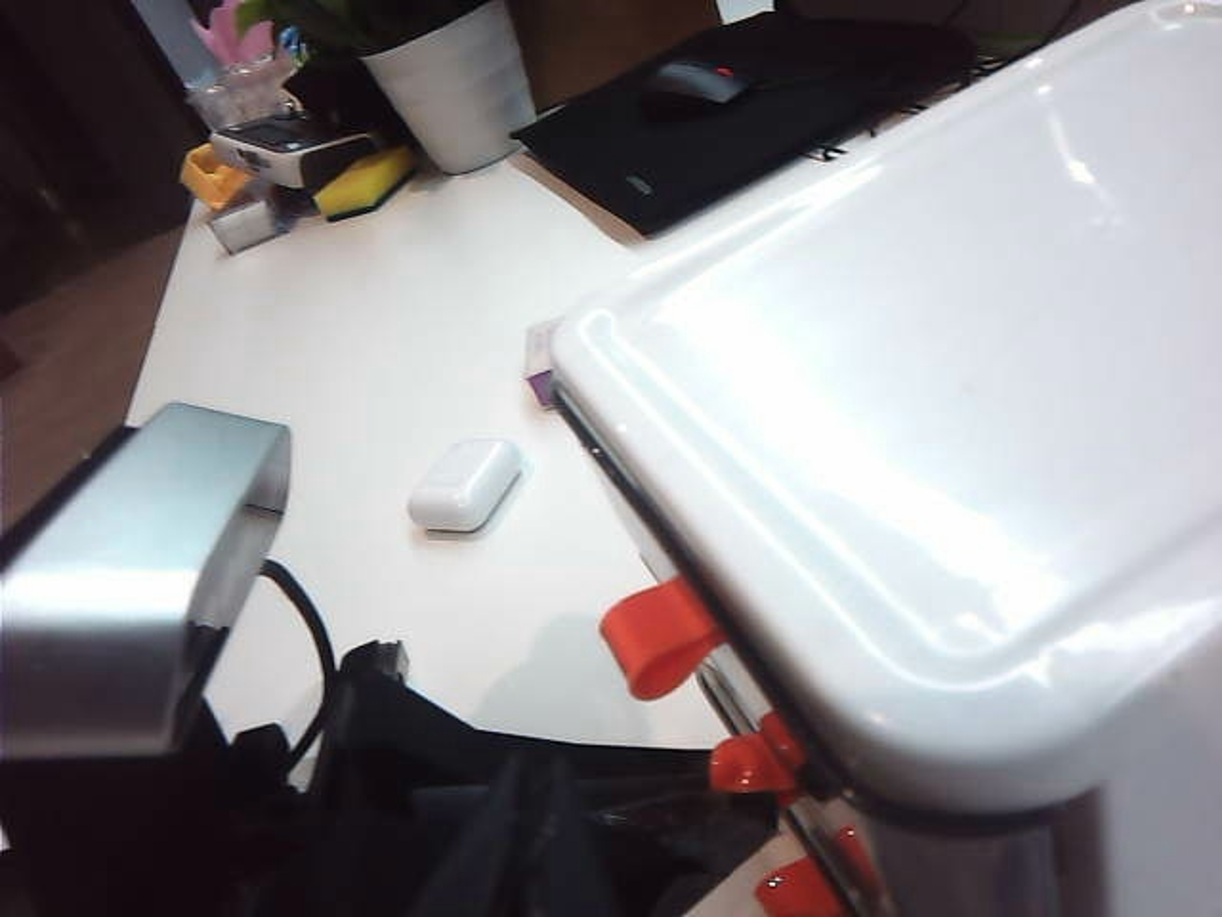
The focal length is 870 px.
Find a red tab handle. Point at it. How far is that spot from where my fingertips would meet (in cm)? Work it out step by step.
Where the fingertips would meet: at (540, 794), depth ≈ 9.6 cm
Red tab handle: at (659, 631), depth ≈ 14.2 cm
Forward = object depth - fingertip depth = 14.2 - 9.6 = 4.6 cm
Right of the fingertips ≈ 1.5 cm
Down from the fingertips ≈ -0.8 cm
Distance = √(forward² + right² + down²) = √(4.6² + 1.5² + (-0.8)²) = 4.9 cm
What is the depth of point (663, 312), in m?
0.169
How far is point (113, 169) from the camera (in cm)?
432.6
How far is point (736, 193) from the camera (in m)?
0.613
